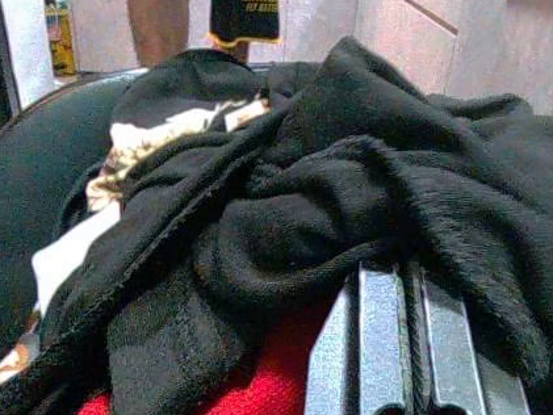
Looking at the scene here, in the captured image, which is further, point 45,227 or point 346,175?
point 45,227

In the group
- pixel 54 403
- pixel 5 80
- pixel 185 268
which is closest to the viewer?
pixel 185 268

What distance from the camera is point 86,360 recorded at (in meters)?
0.118

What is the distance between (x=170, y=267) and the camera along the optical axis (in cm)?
11.8

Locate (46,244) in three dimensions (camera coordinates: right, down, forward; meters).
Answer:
(-0.152, 0.024, 0.369)

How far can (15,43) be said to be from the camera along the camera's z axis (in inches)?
36.53

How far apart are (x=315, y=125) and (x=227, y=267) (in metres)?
0.037

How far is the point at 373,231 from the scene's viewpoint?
87mm

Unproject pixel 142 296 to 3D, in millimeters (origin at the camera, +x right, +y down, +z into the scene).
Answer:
(-28, 19, 117)

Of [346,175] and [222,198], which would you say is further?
[222,198]

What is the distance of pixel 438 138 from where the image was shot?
0.096 metres

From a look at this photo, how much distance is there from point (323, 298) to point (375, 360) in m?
0.027

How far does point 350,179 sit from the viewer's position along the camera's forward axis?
93 millimetres

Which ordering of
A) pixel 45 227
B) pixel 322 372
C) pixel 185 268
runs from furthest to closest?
pixel 45 227
pixel 185 268
pixel 322 372

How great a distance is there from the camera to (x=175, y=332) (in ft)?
0.349

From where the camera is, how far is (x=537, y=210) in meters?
0.084

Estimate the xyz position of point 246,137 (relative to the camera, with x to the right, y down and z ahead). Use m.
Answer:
(-0.007, -0.016, 0.124)

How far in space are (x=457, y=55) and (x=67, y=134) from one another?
0.970m

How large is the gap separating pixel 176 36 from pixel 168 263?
0.831 m

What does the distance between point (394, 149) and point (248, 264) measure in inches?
1.40

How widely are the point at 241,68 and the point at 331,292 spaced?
1.034 ft

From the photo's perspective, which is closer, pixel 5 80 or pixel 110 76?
pixel 110 76

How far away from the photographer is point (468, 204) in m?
0.081
